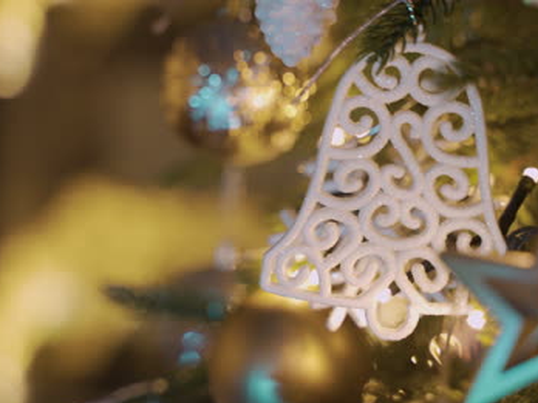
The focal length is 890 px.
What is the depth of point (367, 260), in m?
0.275
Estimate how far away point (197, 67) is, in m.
0.387
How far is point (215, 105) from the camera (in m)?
0.388
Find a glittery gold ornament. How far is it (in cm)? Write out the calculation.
Pixel: (232, 94)
Edges: (178, 39), (286, 150)
Size in pixels = √((286 − 178)² + (150 − 39)²) = 155 px
Physical size ≈ 6.8 cm
Distance from the camera = focal length × physical size ÷ size in pixels = 890 × 6.8 ÷ 155 = 39.0 cm
